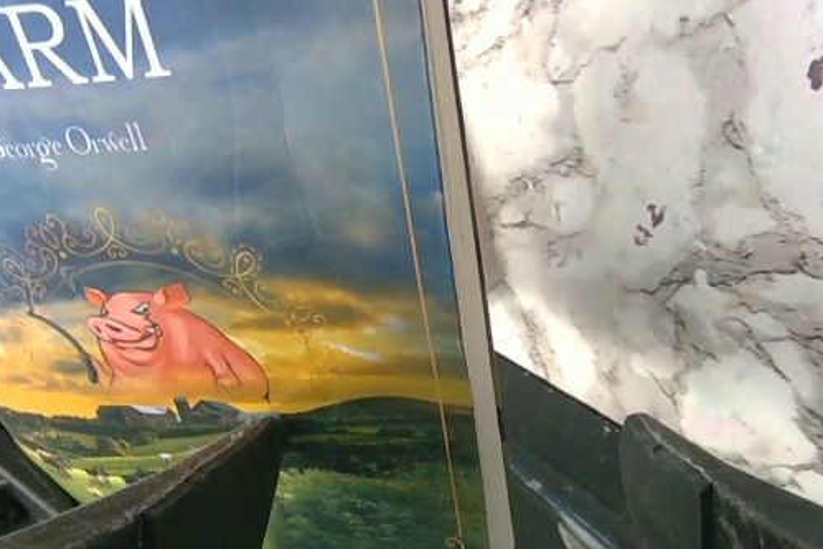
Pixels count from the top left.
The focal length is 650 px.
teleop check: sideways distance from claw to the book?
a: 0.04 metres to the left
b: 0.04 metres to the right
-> a
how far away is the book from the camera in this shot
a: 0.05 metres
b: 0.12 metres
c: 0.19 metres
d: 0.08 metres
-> b
